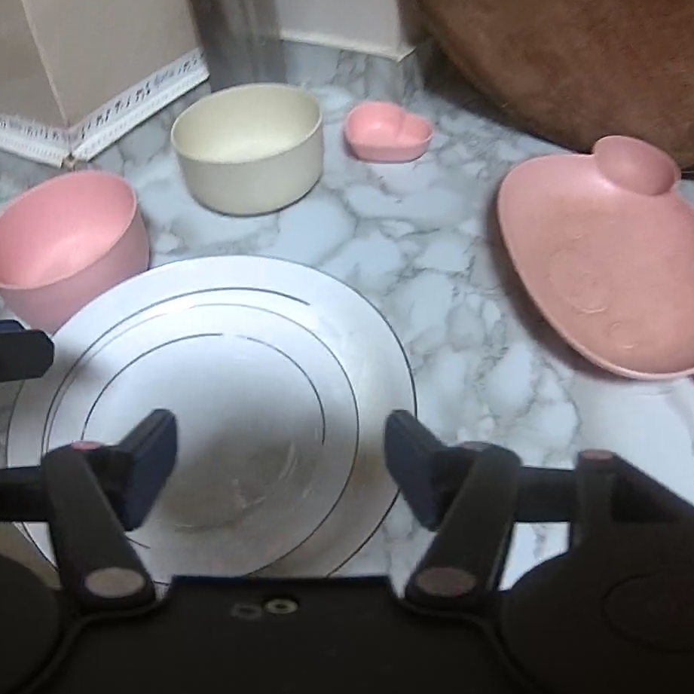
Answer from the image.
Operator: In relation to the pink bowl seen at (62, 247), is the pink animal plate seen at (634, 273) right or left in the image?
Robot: right
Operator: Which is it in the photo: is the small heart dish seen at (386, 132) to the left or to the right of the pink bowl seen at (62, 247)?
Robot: right
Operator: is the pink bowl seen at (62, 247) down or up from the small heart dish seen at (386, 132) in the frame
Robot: down
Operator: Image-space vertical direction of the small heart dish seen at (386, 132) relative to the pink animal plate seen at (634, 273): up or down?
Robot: up
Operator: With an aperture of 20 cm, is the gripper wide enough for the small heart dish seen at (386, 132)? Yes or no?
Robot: Yes
